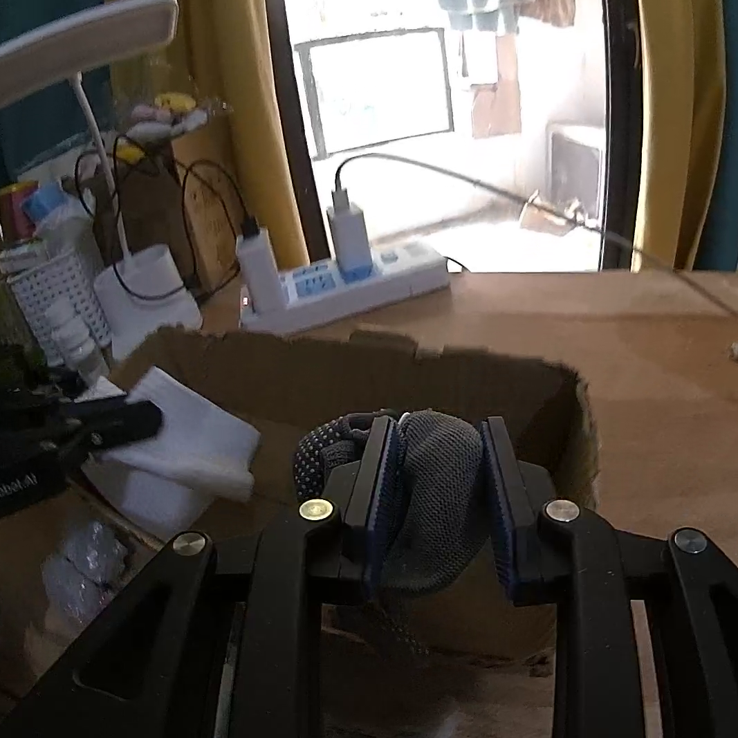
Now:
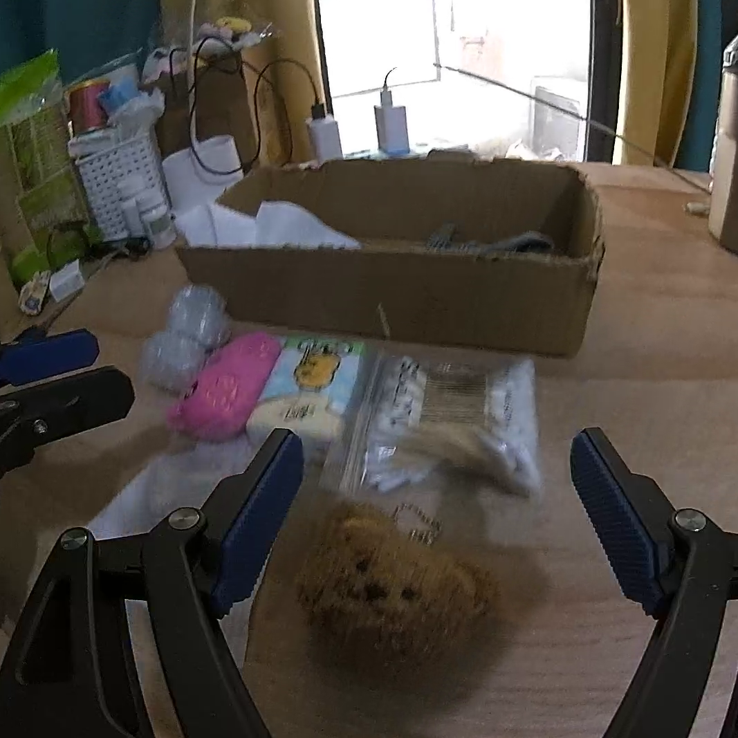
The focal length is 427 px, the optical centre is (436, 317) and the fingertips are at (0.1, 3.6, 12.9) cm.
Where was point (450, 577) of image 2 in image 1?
out of view
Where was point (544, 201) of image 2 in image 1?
[527, 405]
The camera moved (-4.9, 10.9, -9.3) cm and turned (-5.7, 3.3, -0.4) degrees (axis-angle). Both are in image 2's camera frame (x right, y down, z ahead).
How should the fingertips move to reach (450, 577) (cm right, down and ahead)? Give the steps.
In image 1: out of view, so can't triangulate
Depth ≈ 12.4 cm
Right of the camera ≈ 0.5 cm
Down from the camera ≈ 8.7 cm
Offset = (right, down, depth) - fingertips = (0.5, 8.7, 12.4) - (0.1, 3.6, 12.9) = (0.4, 5.1, -0.5) cm
Between the fingers? no
